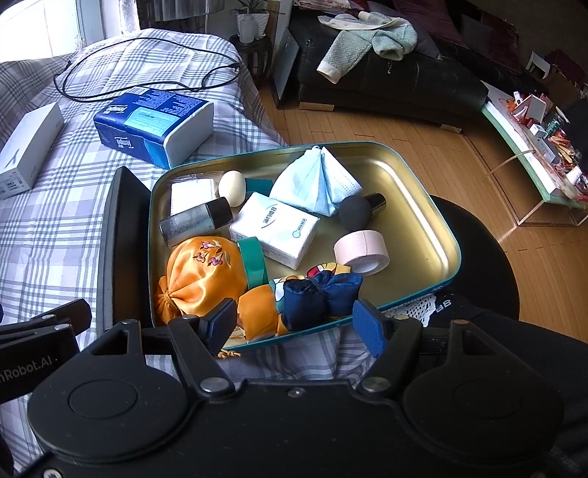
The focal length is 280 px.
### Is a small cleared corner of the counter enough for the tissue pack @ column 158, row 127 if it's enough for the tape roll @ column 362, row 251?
No

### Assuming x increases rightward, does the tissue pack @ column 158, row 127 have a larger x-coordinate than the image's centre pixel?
No

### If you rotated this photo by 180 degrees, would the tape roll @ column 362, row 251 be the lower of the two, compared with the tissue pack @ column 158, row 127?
No

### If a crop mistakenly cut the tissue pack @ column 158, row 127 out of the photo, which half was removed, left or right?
Left

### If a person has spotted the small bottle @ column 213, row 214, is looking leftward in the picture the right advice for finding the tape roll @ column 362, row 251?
No

